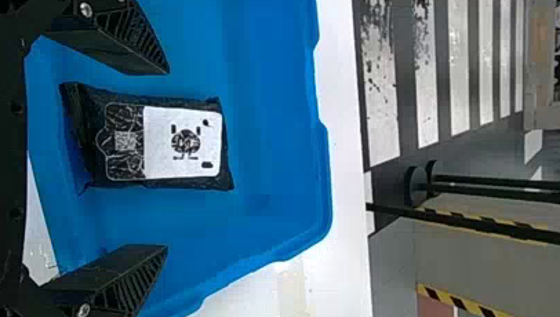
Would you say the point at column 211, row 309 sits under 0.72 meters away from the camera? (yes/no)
yes
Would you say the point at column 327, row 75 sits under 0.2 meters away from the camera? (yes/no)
no
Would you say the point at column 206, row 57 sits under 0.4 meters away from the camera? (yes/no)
yes
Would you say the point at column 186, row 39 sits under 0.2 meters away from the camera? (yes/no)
no
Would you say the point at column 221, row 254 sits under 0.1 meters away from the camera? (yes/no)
no
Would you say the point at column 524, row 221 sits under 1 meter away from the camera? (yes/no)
no
